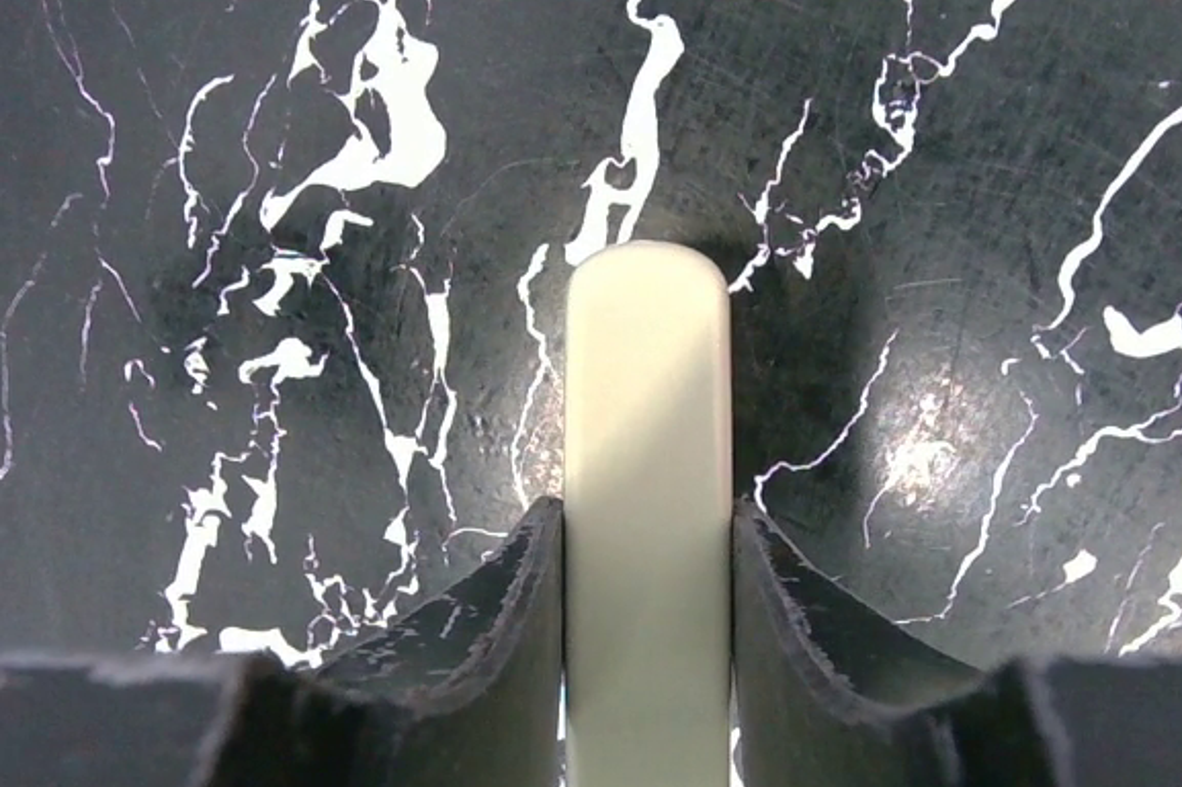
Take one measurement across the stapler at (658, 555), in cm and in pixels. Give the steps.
Real size ≈ 2.7 cm
Edges: (566, 555), (730, 555)
Apparent size = 730 − 566 = 164 px
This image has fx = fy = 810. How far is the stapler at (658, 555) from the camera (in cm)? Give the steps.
Depth = focal length × real size / apparent size = 810 × 2.7 / 164 = 13.3 cm
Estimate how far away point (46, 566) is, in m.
0.215
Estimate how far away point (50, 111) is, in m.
0.189
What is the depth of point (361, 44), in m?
0.172
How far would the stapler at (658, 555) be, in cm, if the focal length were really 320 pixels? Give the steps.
Depth = focal length × real size / apparent size = 320 × 2.7 / 164 = 5.3 cm
